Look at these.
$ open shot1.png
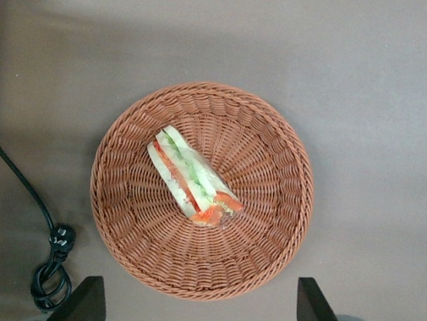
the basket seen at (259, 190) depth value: 462 mm
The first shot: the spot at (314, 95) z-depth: 456 mm
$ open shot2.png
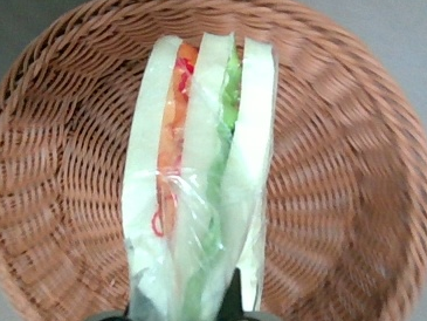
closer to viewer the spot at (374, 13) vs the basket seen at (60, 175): the spot at (374, 13)
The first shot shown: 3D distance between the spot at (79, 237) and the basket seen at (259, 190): 284 mm
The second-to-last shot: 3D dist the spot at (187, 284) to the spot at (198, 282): 15 mm
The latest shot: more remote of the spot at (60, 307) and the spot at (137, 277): the spot at (60, 307)
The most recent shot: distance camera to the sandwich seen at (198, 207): 133 mm
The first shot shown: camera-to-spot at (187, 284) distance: 456 mm
